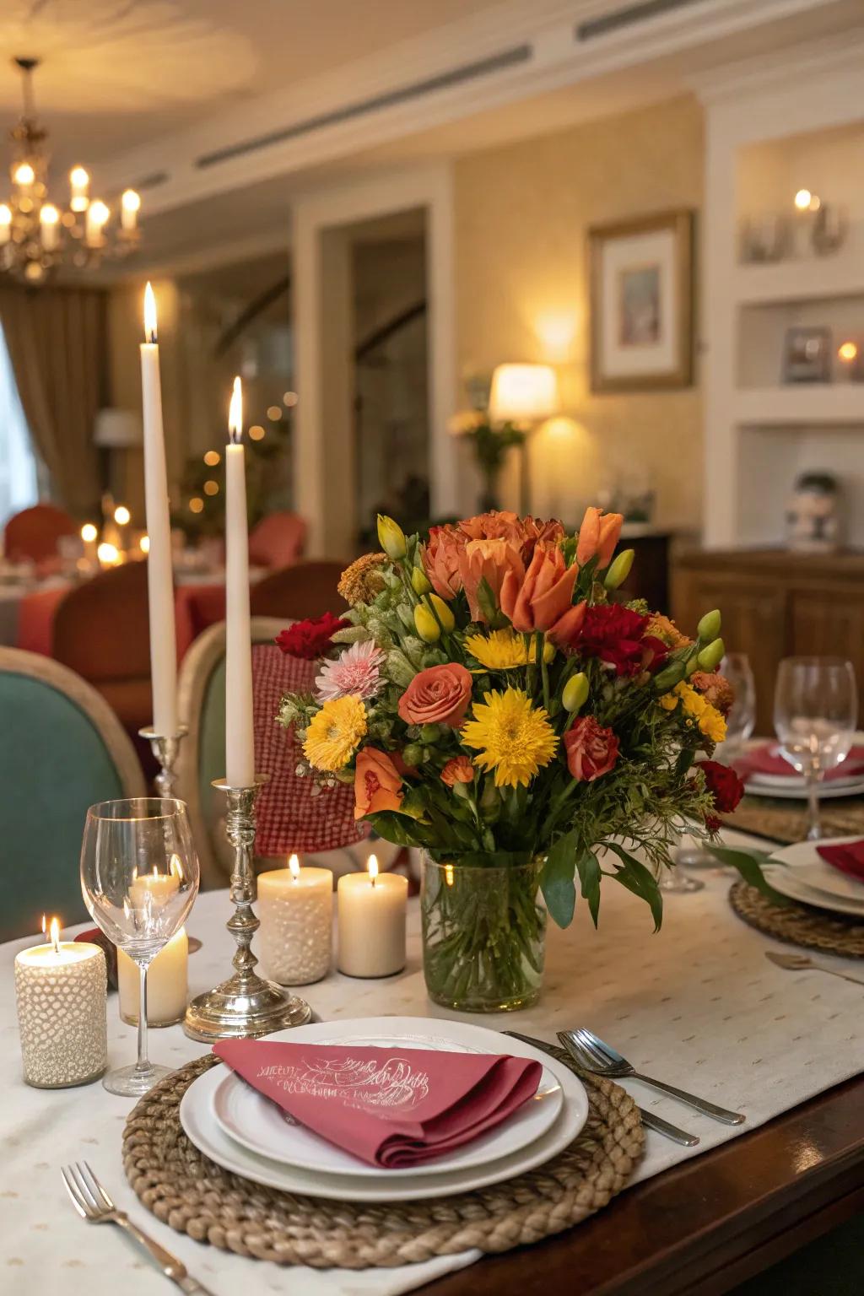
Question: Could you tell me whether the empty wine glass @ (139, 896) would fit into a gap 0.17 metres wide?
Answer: Yes

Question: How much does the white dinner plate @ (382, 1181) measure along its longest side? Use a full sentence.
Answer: Lengthwise, the white dinner plate @ (382, 1181) comes in at around 26.0 centimetres.

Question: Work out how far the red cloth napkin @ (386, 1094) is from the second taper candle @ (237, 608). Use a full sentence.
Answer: The real-world distance between the red cloth napkin @ (386, 1094) and the second taper candle @ (237, 608) is approximately 39.4 centimetres.

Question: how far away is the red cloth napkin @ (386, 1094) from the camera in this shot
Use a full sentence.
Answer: From the viewpoint of this photo, the red cloth napkin @ (386, 1094) is 145.4 centimetres away.

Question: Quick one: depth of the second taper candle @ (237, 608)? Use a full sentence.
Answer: The camera is separated from the second taper candle @ (237, 608) by 162.2 centimetres.

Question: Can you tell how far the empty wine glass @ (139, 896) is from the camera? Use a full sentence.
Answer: Along the camera's viewing axis, the empty wine glass @ (139, 896) is 153.9 centimetres out.

